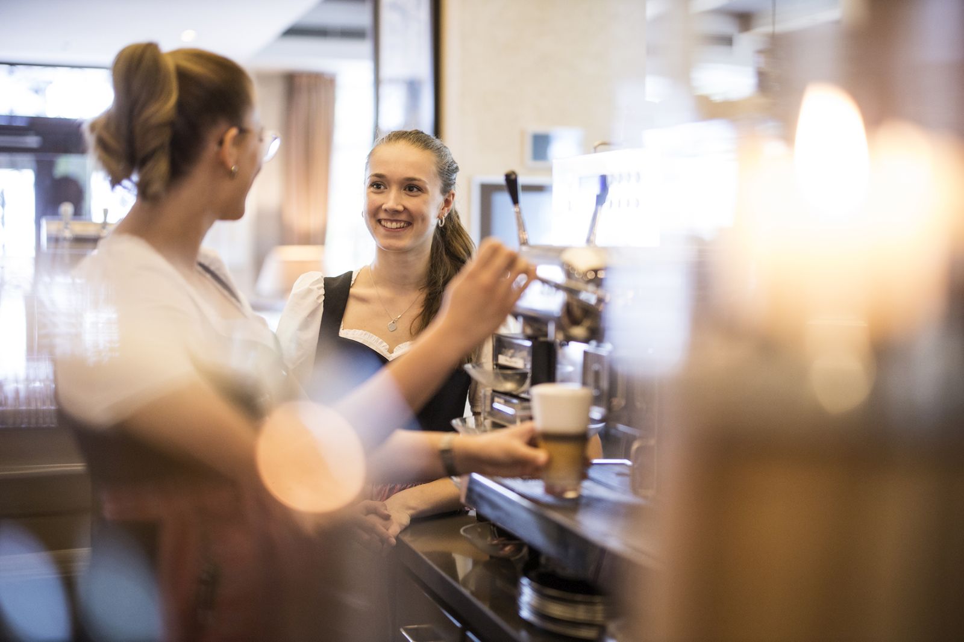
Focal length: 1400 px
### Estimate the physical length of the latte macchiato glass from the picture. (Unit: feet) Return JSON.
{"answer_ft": 0.5}

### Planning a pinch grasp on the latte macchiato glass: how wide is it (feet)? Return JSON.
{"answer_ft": 0.2}

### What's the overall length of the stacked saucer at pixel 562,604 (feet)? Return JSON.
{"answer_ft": 0.4}

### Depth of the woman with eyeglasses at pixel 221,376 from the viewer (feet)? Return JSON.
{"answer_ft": 6.0}

